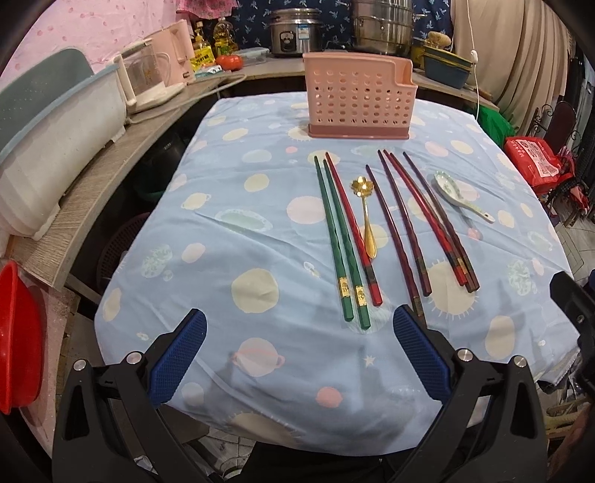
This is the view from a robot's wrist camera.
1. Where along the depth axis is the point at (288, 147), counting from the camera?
13.9 inches
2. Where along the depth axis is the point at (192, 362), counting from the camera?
6.7 inches
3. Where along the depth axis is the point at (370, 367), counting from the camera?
6.3 inches
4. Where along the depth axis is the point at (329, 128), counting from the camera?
13.9 inches
